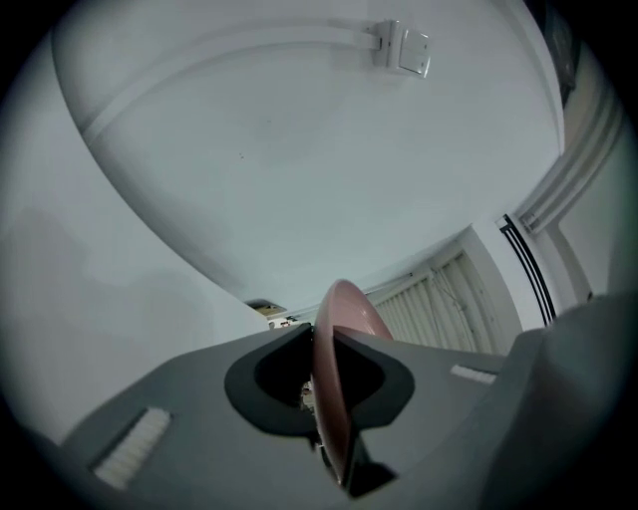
| distance from the spot at pixel (425, 156) to the spot at pixel (440, 295) (millimeters) | 2006 |
| the spot at pixel (279, 278) behind the spot at pixel (386, 225) (depth) (millimeters) | 163 |
| 3D distance between the spot at pixel (191, 270) and the spot at pixel (279, 278) (millimeters) | 456 |
